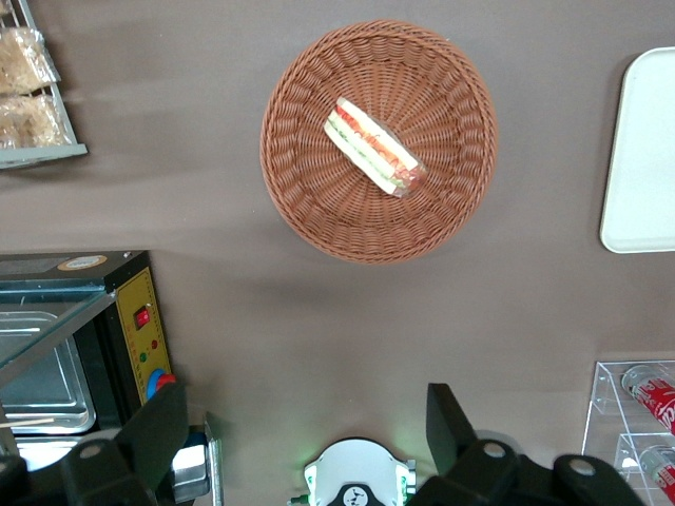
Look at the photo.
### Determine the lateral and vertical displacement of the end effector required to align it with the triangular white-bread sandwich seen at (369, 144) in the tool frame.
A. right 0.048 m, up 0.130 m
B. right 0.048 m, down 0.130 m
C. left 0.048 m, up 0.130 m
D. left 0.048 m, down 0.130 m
A

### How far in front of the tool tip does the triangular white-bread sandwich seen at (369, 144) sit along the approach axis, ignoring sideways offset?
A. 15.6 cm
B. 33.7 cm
B

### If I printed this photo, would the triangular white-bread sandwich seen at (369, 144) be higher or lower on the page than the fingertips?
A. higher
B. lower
A

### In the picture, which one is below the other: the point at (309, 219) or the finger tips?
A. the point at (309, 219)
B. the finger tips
B

